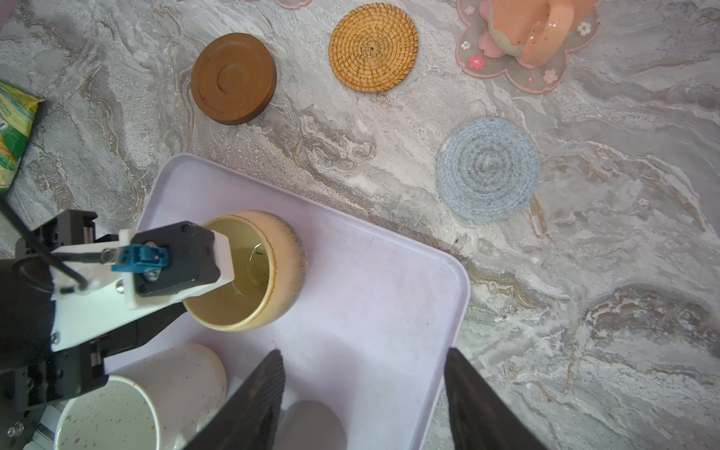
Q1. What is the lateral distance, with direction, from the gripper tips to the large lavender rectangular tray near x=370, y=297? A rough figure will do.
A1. Right: 9 mm.

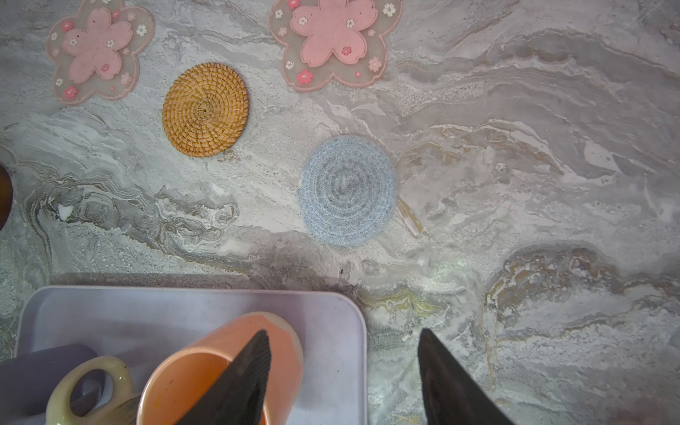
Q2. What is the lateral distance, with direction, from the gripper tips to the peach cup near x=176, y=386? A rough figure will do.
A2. Left: 123 mm.

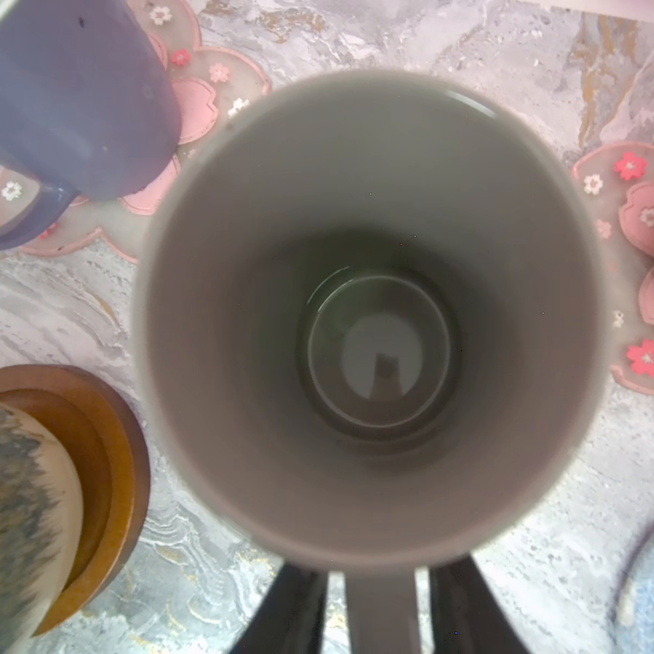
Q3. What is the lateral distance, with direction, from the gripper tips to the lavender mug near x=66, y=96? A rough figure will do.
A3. Left: 111 mm.

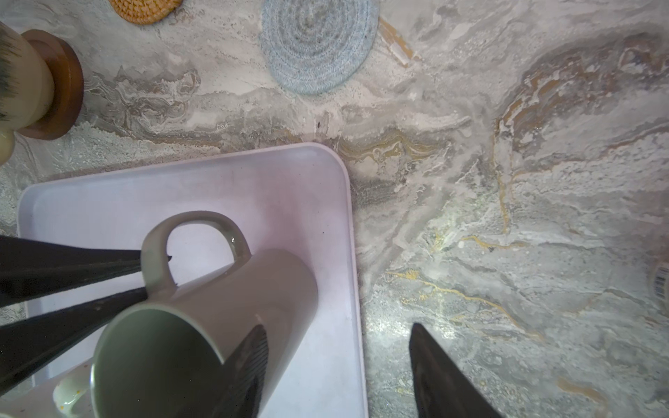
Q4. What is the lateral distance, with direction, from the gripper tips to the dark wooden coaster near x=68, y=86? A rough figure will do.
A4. Left: 284 mm.

